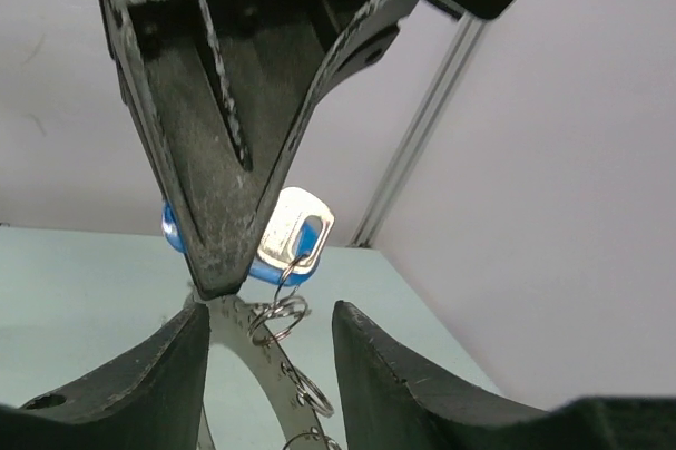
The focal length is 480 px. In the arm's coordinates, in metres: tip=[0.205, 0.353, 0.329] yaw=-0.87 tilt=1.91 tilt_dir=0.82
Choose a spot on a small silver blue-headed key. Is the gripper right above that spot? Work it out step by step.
Small silver blue-headed key: at (297, 235)
Going straight down, the gripper lands at: (270, 311)
Gap right in the image ≈ 0.000 m
Gap up in the image ≈ 0.006 m
Image right, in the arm's axes = (cos(yaw), sin(yaw)) = (cos(-0.87), sin(-0.87)) = (0.645, -0.764)
Image up, in the arm's axes = (-sin(yaw), cos(yaw)) = (0.764, 0.645)
Move = gap right * image right + gap up * image up = 0.000 * (0.645, -0.764) + 0.006 * (0.764, 0.645) = (0.005, 0.004) m
New position = tip + move = (0.205, 0.353) + (0.005, 0.004) = (0.210, 0.357) m
Distance to move = sqrt(0.005^2 + 0.004^2) = 0.006 m
Lined up (within 0.02 m)? 0.006 < 0.02, so yes
